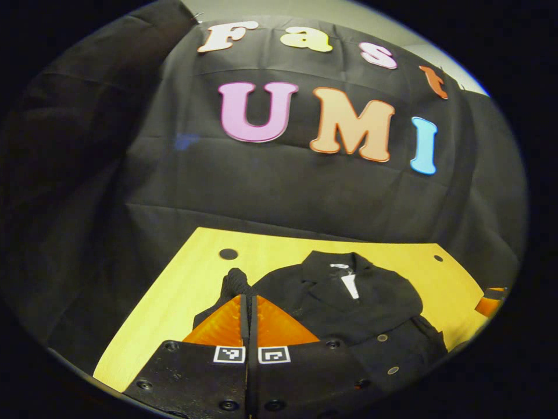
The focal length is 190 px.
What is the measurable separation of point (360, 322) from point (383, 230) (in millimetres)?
572

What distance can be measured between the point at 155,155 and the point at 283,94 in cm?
59.8

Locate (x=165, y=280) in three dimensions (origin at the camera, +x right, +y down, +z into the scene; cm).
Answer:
(-23.6, 17.4, 31.0)

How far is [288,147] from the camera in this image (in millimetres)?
631

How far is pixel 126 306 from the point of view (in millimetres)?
543

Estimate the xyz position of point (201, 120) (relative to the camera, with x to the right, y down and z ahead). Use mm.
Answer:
(-291, -401, 600)

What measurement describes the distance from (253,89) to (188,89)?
28.5cm

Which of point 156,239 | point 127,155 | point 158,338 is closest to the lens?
point 158,338

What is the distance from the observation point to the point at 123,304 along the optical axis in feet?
1.746

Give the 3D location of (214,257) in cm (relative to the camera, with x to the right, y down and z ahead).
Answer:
(-16.1, 13.9, 42.9)

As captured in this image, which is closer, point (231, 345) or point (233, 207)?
point (231, 345)

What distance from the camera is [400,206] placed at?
0.683 meters

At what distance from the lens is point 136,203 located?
2.170 ft

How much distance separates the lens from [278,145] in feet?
2.063

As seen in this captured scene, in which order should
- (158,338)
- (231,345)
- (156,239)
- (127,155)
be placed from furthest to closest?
(156,239) > (127,155) > (158,338) > (231,345)

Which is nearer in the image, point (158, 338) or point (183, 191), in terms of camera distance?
point (158, 338)

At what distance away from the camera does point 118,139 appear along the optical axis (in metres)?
0.442

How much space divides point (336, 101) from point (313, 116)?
0.123 metres

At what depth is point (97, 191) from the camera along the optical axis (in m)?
0.396

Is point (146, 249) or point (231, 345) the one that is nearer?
point (231, 345)

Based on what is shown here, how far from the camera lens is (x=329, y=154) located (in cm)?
63.4

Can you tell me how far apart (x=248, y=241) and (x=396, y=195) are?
2.088ft

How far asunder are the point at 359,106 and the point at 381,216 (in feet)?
1.679
